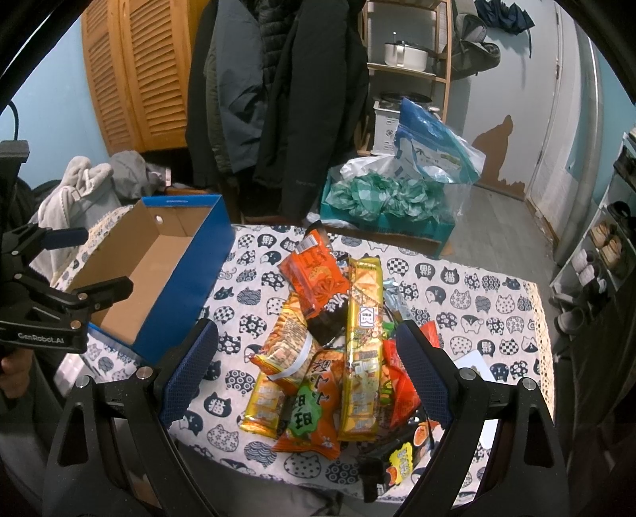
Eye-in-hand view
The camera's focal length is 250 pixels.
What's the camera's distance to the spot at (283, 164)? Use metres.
0.700

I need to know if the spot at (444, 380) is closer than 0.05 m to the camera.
no

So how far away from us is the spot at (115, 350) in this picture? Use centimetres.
31.6

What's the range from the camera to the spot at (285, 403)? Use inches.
10.3

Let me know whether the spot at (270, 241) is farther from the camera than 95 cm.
no

